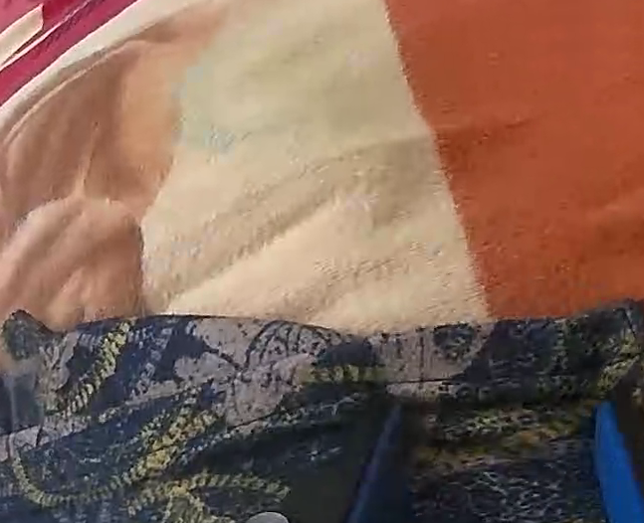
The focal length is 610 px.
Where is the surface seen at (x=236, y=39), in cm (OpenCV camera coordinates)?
(-3.0, -6.9, 18.5)

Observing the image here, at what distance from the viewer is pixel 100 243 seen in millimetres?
179

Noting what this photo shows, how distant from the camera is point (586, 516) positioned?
0.089 meters

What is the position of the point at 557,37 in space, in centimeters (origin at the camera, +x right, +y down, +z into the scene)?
(6.0, -6.0, 14.6)

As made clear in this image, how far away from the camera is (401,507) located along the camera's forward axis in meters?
0.101

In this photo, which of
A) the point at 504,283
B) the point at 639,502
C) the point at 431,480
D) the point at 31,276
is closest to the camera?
the point at 639,502

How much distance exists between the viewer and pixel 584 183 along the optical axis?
13.0 cm

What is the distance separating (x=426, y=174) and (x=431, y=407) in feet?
0.193

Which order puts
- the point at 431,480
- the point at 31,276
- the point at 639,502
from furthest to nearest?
the point at 31,276 → the point at 431,480 → the point at 639,502

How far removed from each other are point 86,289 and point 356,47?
0.349 ft

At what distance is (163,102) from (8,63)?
284 millimetres

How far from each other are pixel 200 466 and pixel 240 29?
13.2 cm

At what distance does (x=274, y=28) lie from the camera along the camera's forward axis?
0.600ft

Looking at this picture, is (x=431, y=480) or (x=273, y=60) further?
(x=273, y=60)

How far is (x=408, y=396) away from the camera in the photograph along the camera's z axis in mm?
112

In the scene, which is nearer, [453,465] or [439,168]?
[453,465]

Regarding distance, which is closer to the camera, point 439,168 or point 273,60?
point 439,168

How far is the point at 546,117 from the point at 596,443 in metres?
0.082

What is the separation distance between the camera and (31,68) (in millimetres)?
299

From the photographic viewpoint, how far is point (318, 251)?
144mm

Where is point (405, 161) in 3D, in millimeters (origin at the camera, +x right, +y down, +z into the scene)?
(20, -24, 147)

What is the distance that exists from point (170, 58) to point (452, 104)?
96 millimetres

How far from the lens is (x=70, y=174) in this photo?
7.71 inches
